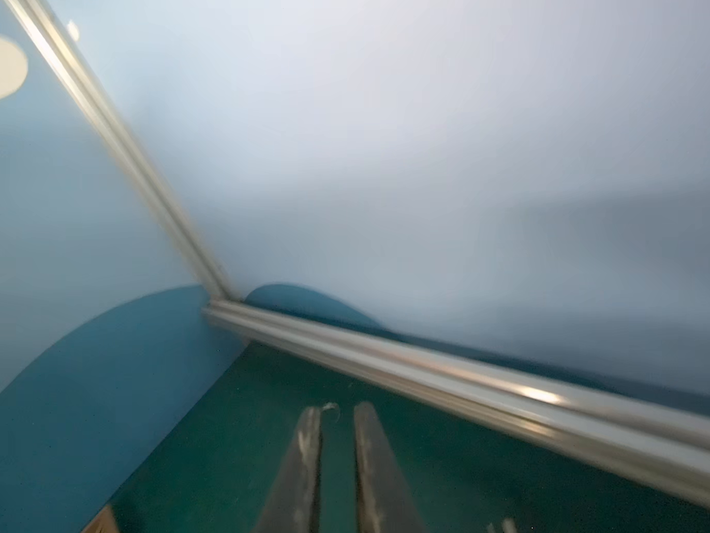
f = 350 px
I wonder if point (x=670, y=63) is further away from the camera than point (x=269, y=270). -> No.
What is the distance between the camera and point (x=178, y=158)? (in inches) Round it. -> Around 19 in.
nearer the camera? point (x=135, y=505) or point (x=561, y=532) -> Point (x=561, y=532).
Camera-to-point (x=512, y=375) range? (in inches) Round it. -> Around 11 in.
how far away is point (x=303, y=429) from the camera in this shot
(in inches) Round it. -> Around 4 in.
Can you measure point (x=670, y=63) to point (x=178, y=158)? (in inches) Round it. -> Around 21 in.
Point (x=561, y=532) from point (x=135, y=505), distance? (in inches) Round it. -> Around 19 in.
